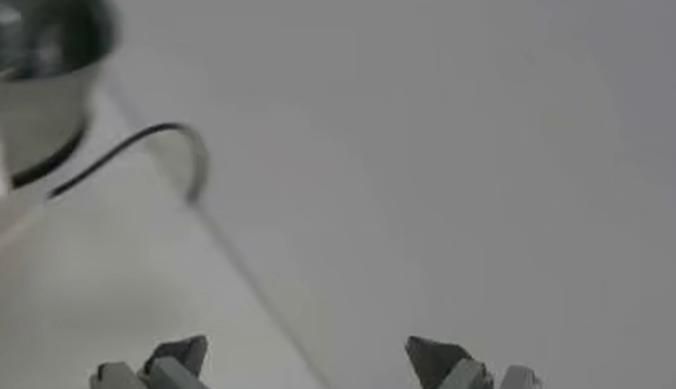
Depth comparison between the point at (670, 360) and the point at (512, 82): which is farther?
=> the point at (512, 82)
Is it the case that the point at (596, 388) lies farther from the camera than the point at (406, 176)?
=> no
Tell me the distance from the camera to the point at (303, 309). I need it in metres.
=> around 0.504 m
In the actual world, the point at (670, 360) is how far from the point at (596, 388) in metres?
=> around 0.052 m
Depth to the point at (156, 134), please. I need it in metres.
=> around 0.547 m
